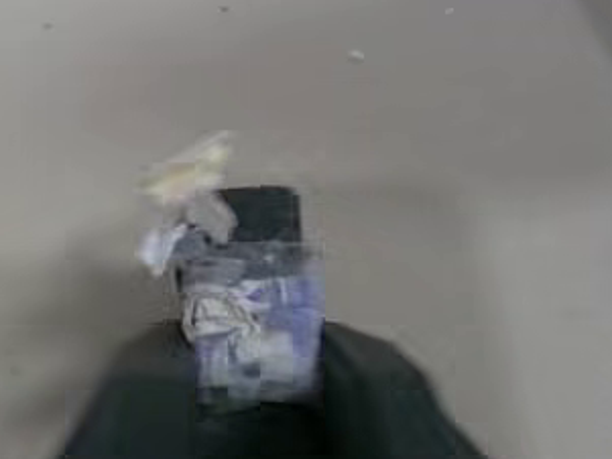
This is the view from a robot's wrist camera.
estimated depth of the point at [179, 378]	7.7 centimeters
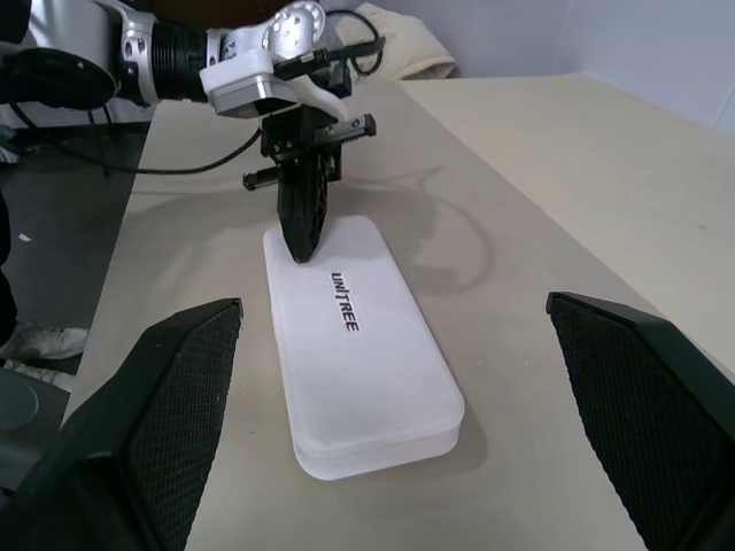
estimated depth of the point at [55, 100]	32.2 centimeters
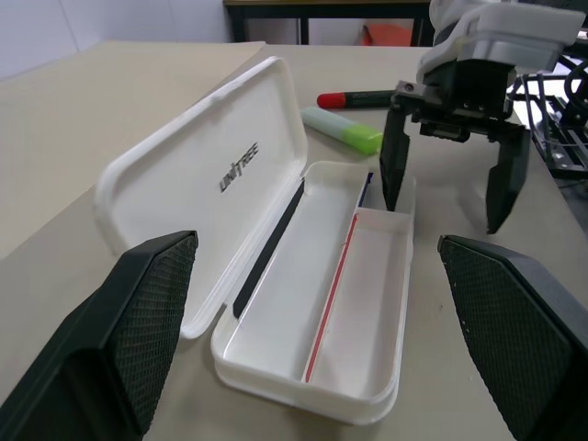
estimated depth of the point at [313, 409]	15.2 centimeters
